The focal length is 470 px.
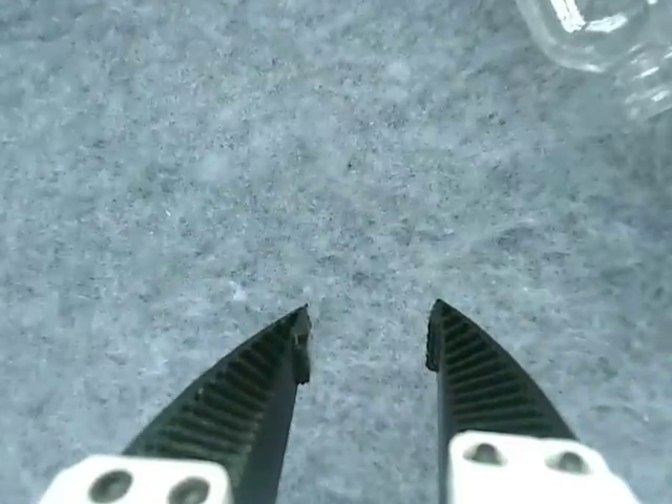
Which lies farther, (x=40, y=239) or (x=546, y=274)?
(x=40, y=239)

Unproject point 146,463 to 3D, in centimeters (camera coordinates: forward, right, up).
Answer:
(7.5, -3.0, -3.3)

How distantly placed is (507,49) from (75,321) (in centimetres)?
16.5

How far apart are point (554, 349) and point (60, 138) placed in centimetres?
17.3

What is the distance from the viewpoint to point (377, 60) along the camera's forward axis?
0.144 meters

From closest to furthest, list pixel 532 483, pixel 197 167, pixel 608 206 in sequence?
pixel 532 483
pixel 608 206
pixel 197 167

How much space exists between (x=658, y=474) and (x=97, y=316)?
0.181 metres

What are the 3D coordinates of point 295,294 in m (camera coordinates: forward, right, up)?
(0.150, -0.013, -0.013)

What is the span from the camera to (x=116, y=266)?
0.161 metres

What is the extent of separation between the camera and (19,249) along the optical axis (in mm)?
168

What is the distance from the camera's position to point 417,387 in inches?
5.72

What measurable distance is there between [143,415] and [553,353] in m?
0.133

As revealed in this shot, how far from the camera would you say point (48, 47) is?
162 mm

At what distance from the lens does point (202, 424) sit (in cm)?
8.9

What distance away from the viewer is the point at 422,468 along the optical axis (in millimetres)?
146

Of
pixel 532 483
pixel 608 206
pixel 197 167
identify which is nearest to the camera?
pixel 532 483

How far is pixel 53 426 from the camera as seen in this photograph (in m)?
0.168

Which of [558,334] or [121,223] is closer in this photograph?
[558,334]

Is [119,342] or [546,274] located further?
[119,342]

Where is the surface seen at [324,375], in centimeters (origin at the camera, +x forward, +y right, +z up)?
(15.0, -0.4, -3.9)

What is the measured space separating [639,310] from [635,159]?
0.042m

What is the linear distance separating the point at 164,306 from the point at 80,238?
3.8cm

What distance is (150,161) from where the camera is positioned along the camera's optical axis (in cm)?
15.7
